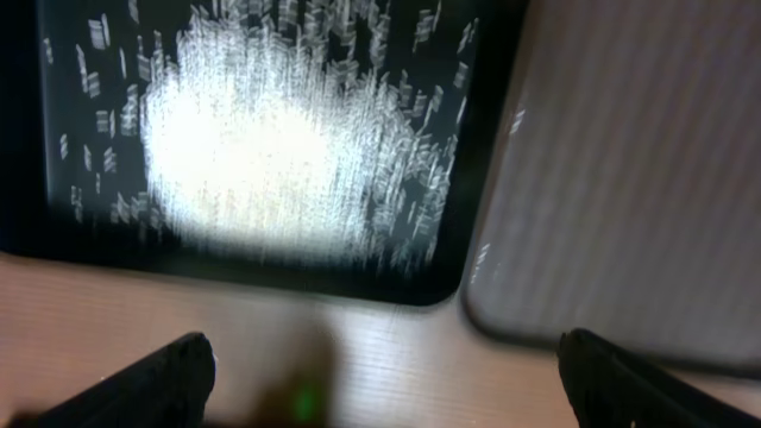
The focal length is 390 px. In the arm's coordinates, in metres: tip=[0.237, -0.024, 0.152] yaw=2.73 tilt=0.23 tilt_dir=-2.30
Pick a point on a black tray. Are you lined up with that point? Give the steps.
Black tray: at (43, 232)
Where the gripper would land: (364, 206)
Error right in the picture ≈ -0.196 m
Error up in the picture ≈ -0.013 m
Picture right, in the arm's axes = (cos(yaw), sin(yaw)) = (cos(2.73), sin(2.73)) = (-0.916, 0.400)
Picture up, in the arm's axes = (-sin(yaw), cos(yaw)) = (-0.400, -0.916)
Move = error right × picture right + error up × picture up = -0.196 × (-0.916, 0.400) + (-0.013) × (-0.400, -0.916) = (0.185, -0.066) m
Target = tip + move = (0.237, -0.024) + (0.185, -0.066) = (0.422, -0.090) m
Distance to move = √(0.185² + (-0.066)²) = 0.196 m
Lined up (within 0.02 m)? 0.196 ≥ 0.02, so no
